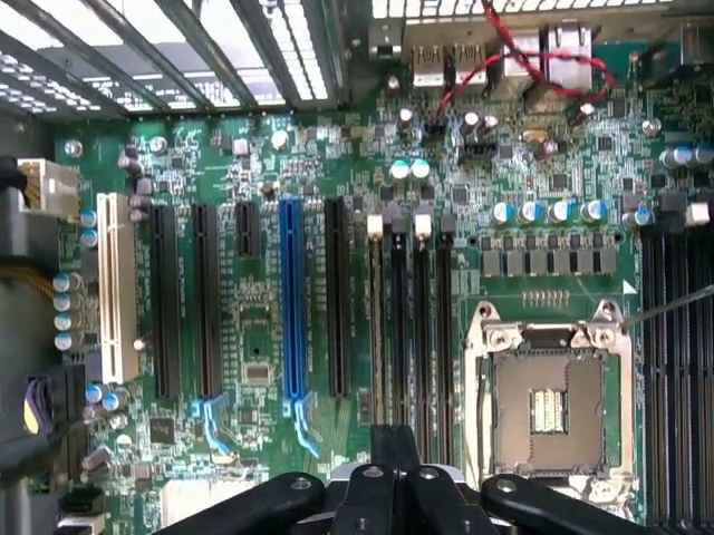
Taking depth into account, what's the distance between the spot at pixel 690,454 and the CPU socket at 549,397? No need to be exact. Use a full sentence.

Measured in 3D, the distance from the spot at pixel 690,454 to the CPU socket at 549,397 is 3 inches.

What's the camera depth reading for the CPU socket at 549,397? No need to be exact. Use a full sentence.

The range from the camera to the CPU socket at 549,397 is 8 inches.

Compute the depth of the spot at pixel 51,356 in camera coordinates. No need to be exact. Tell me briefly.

The depth of the spot at pixel 51,356 is 8 inches.

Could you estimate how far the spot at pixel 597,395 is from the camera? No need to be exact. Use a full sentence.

From the viewpoint of this photo, the spot at pixel 597,395 is 8 inches away.

